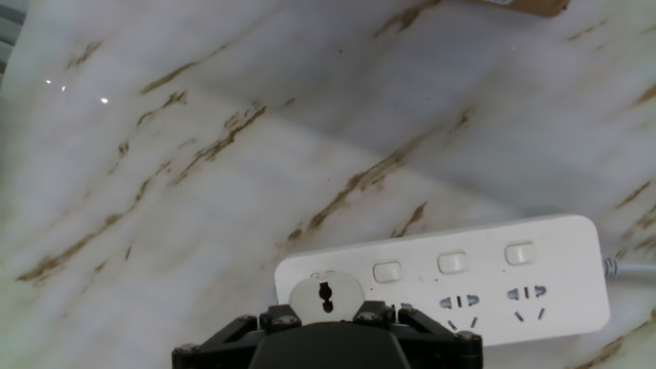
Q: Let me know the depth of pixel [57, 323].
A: About 0.354 m
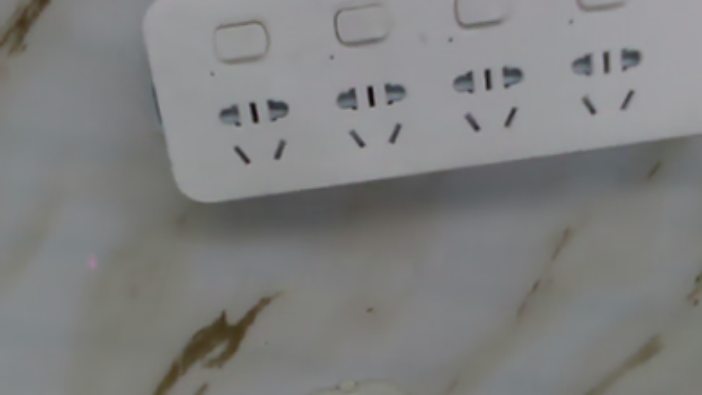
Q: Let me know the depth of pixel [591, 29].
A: About 0.285 m
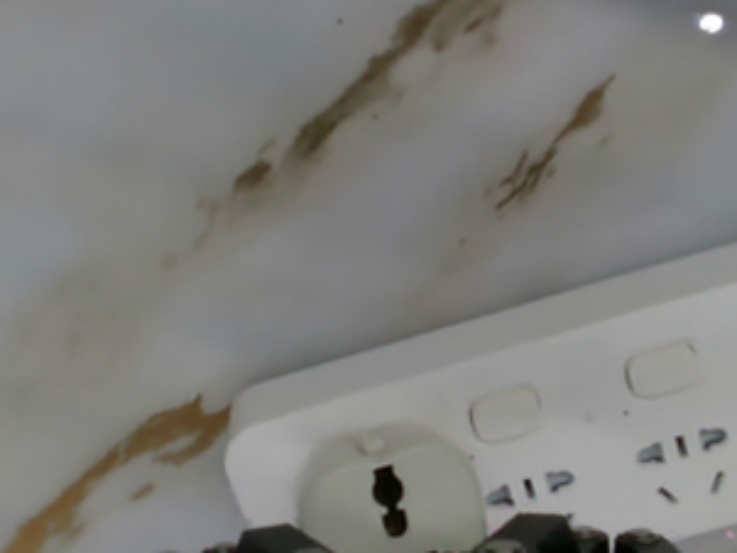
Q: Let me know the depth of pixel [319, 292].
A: About 0.306 m
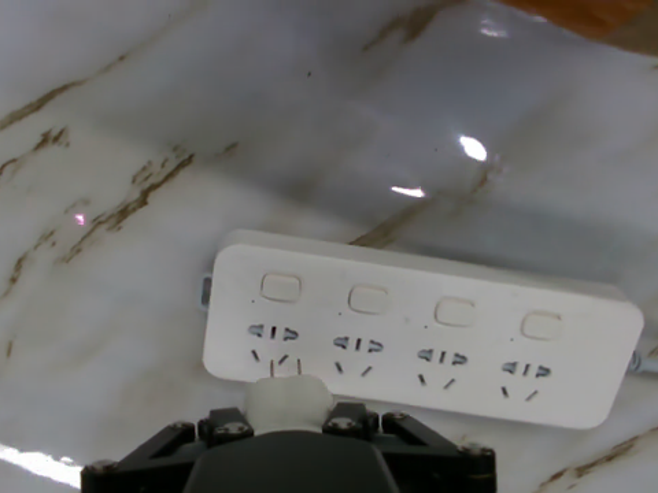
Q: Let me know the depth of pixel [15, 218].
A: About 0.304 m
